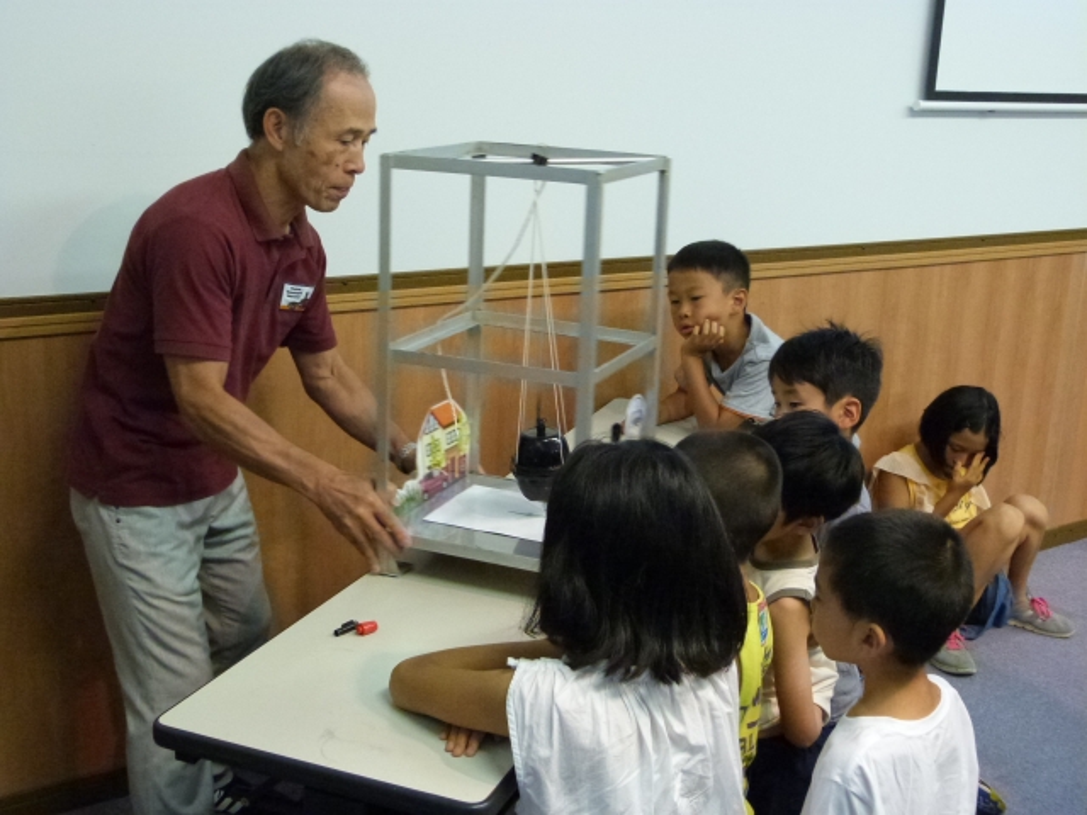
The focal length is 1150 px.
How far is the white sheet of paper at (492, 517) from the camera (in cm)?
186.8
